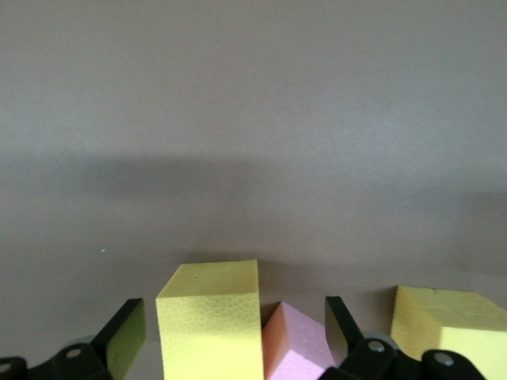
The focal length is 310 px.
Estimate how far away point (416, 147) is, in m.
0.230
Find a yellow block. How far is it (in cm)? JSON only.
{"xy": [208, 308], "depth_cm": 17.9}
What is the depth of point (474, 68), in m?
0.224
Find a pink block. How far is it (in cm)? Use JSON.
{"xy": [295, 344], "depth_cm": 19.3}
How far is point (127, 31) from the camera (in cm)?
22.1
